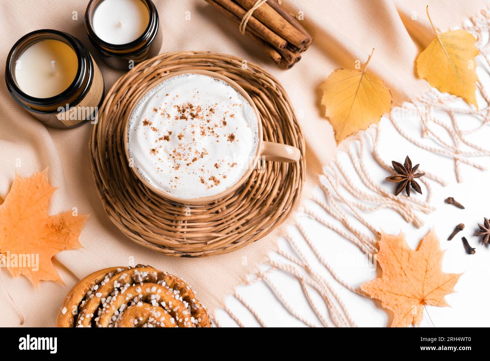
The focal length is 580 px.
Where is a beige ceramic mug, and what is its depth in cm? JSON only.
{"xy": [261, 152], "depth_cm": 41.0}
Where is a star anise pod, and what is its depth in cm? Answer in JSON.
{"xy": [406, 177], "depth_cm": 49.9}
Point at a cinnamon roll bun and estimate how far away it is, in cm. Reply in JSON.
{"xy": [132, 301], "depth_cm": 45.2}
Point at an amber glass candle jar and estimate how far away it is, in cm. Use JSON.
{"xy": [55, 79], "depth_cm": 45.3}
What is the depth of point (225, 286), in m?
0.487
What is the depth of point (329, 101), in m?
0.503
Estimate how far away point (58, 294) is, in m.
0.478
